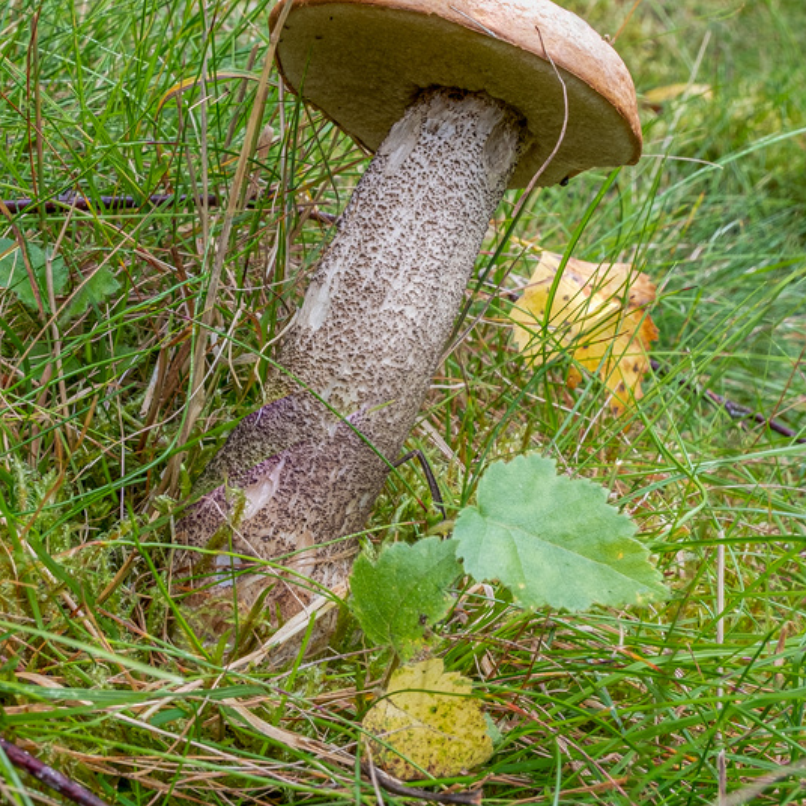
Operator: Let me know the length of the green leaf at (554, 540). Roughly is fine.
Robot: 5 centimeters.
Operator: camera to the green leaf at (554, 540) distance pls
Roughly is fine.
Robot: 25 centimeters.
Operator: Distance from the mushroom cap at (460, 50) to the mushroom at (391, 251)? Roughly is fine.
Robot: 5 centimeters.
